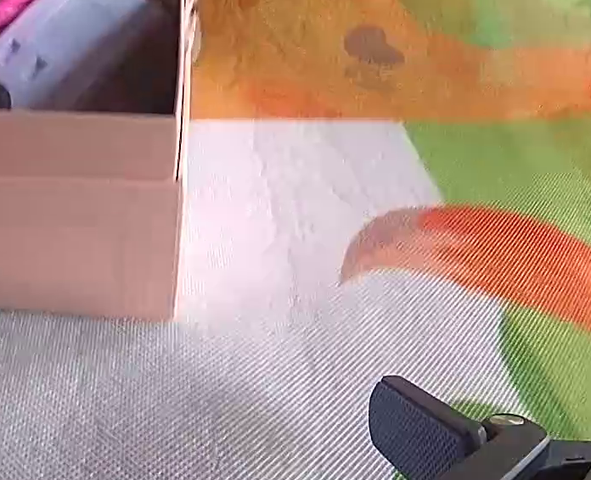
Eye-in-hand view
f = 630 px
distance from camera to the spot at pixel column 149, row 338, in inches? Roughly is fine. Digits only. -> 7
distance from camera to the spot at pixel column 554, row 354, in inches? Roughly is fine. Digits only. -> 8
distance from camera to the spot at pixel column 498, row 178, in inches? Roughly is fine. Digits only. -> 11
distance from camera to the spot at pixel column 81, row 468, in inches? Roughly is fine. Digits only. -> 6
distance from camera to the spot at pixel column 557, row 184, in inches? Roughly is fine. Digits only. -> 12
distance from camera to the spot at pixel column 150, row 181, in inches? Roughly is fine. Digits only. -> 6
